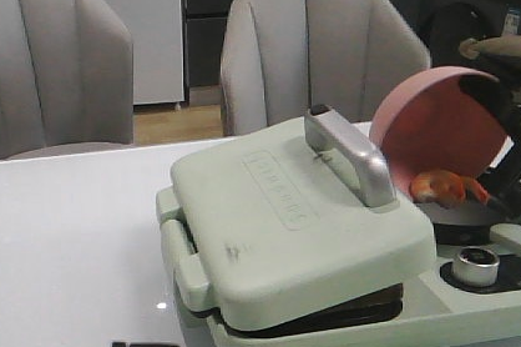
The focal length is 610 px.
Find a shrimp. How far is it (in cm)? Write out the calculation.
Pixel: (443, 186)
Opposite edges: (446, 207), (453, 172)
Apparent size = √((453 − 446)² + (207 − 172)²) = 36 px
True size ≈ 3.6 cm
Depth = focal length × true size / apparent size = 610 × 3.6 / 36 = 61.0 cm
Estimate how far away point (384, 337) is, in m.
0.459
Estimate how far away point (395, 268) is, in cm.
42.9
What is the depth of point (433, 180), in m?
0.591
